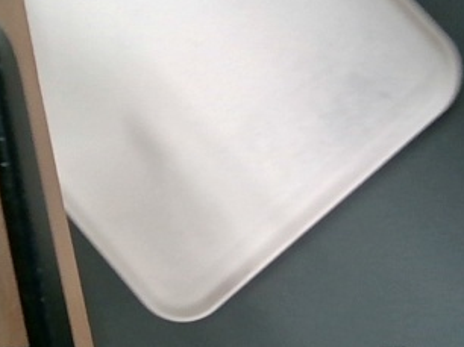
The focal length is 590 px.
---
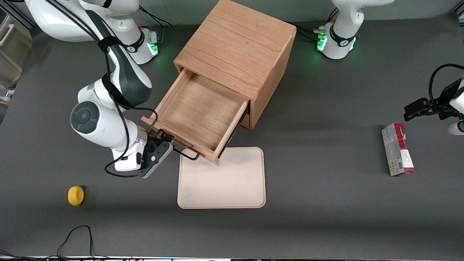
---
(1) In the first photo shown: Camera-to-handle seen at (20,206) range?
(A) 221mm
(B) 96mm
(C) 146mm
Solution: (C) 146mm
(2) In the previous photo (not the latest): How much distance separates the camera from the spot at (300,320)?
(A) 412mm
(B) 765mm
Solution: (A) 412mm
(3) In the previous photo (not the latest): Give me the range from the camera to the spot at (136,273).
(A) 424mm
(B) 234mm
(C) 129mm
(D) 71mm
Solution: (A) 424mm
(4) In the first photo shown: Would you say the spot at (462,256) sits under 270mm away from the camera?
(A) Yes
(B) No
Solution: (B) No
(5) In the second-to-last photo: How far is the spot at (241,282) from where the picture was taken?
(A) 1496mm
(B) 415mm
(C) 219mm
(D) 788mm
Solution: (B) 415mm
